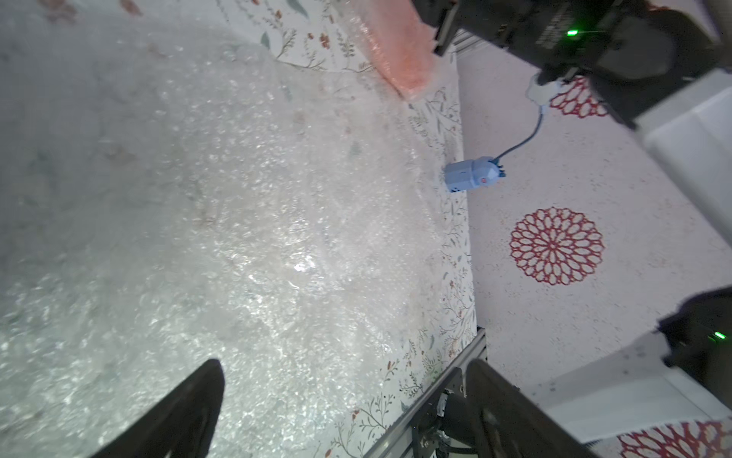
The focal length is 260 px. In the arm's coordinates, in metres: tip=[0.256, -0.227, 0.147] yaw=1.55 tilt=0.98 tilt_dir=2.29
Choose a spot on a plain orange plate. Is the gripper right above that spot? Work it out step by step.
Plain orange plate: pixel (400, 60)
Going straight down, the gripper lands at: (210, 317)
Offset right in the picture ≈ 0.233 m
Offset up in the picture ≈ 0.316 m
Picture right, in the arm's axes = (cos(yaw), sin(yaw)) = (cos(1.55), sin(1.55)) = (0.021, 1.000)
Picture up, in the arm's axes = (-sin(yaw), cos(yaw)) = (-1.000, 0.021)
Move = offset right * picture right + offset up * picture up = 0.233 * (0.021, 1.000) + 0.316 * (-1.000, 0.021) = (-0.311, 0.240) m
Target = tip + move = (0.256, -0.227) + (-0.311, 0.240) = (-0.055, 0.013) m
Distance to move = sqrt((-0.311)^2 + 0.240^2) = 0.393 m
Lined up (within 0.02 m)? 0.393 >= 0.02, so no
